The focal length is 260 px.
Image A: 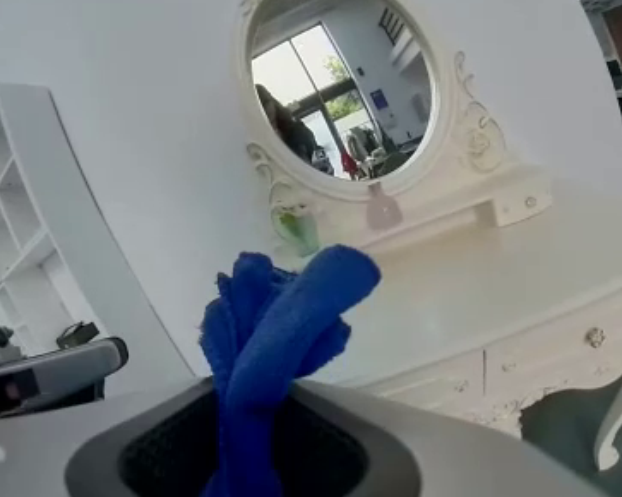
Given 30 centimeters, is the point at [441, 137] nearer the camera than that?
No.
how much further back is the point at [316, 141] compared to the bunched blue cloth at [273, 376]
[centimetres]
56.4
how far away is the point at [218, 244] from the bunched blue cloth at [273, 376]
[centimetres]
75.2
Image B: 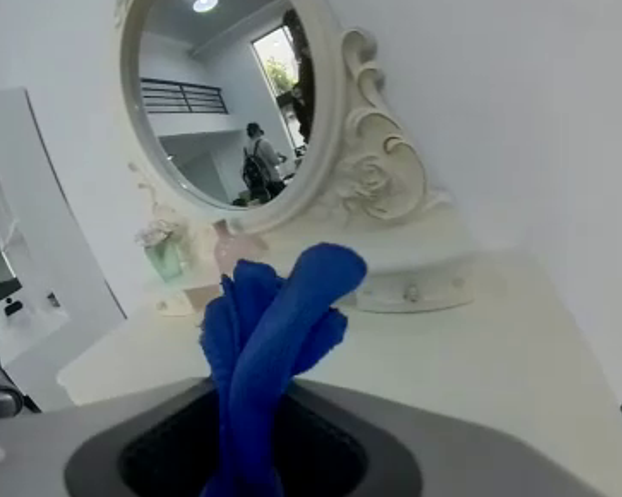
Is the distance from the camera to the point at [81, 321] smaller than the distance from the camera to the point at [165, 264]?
No.
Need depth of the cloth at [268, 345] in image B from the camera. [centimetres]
8.7
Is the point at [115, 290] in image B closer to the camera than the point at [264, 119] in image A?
No.
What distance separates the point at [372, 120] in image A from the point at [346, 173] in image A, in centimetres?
15.1
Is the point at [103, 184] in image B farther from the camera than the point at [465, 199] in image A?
Yes.
